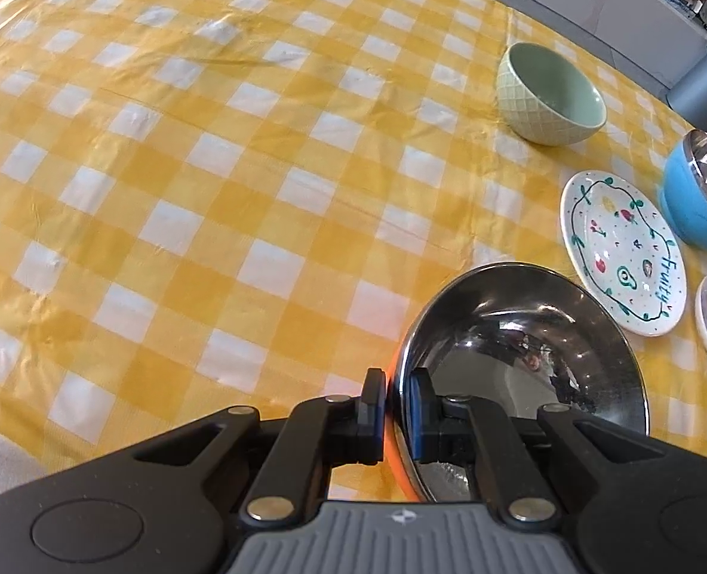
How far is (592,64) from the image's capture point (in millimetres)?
441

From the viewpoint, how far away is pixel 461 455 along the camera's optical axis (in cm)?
9.9

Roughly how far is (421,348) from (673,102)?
1.824m

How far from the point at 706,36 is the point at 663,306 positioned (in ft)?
5.579

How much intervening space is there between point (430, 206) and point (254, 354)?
0.149 m

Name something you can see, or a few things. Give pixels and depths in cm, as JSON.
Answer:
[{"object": "pale green bowl", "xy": [550, 93], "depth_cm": 33.9}, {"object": "yellow checked tablecloth", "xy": [191, 161], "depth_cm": 25.8}]

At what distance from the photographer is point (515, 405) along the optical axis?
18.8 cm

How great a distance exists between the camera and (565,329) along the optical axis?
0.641ft

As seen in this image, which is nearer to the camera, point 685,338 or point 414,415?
point 414,415

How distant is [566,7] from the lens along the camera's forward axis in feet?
4.253

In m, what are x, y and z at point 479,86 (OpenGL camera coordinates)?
(0.109, 0.179, -0.356)

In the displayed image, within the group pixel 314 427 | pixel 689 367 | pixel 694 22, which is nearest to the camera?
pixel 314 427

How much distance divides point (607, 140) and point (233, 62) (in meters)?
0.359

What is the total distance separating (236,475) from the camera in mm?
80

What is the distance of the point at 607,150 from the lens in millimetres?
372

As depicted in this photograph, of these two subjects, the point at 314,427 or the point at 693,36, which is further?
the point at 693,36

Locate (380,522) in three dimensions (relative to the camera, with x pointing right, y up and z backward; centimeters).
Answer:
(0.3, -3.4, -5.8)

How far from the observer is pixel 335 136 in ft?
0.957
